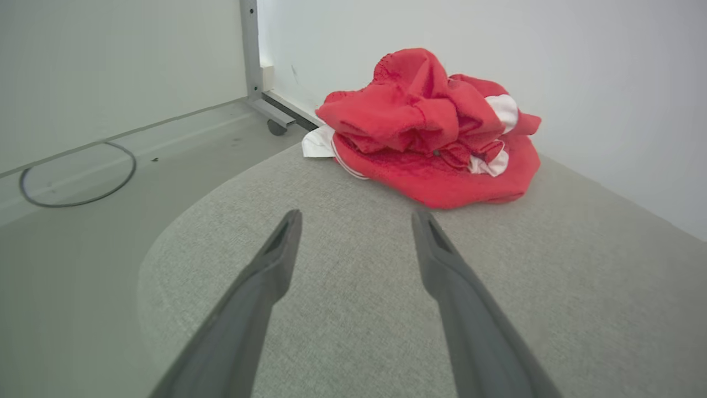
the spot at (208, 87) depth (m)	0.785
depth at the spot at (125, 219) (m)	0.606
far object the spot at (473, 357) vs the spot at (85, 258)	spot at (85, 258)
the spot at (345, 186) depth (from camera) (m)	0.282
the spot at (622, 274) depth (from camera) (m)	0.255
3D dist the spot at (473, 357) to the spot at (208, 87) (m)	0.947
